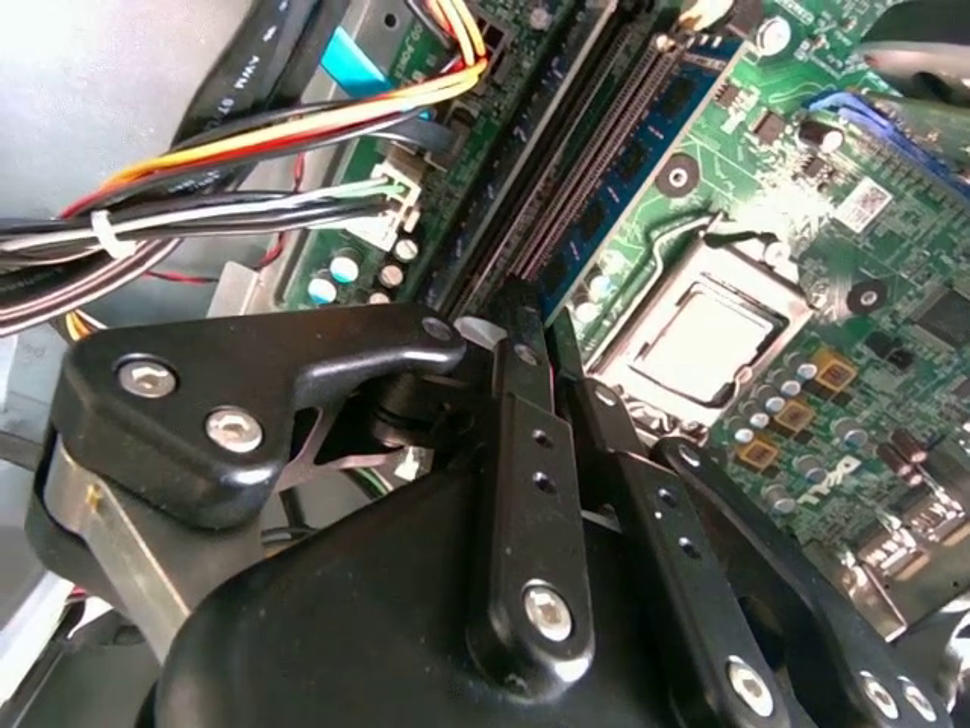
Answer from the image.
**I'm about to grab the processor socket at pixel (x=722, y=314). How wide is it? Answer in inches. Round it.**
2 in

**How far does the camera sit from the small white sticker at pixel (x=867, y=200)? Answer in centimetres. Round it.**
17 cm

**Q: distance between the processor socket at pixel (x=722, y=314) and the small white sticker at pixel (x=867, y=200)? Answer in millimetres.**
50 mm

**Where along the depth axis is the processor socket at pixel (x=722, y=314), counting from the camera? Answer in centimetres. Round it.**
18 cm

